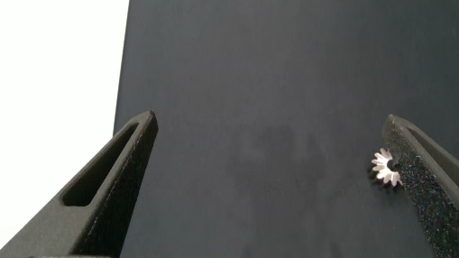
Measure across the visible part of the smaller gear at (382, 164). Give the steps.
Real span ≈ 4.1 cm
Opposite edges: (377, 152), (390, 184)
Span in the image = √((390 − 377)² + (184 − 152)²) = 35 px
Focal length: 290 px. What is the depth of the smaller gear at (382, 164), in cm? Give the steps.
Depth = focal length × real span ÷ span in the image = 290 × 4.1 ÷ 35 = 34.0 cm
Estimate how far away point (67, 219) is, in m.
0.073
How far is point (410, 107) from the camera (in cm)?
41.4
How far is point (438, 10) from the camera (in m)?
0.479
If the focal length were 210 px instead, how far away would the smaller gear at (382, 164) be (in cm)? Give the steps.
Depth = focal length × real span ÷ span in the image = 210 × 4.1 ÷ 35 = 24.6 cm
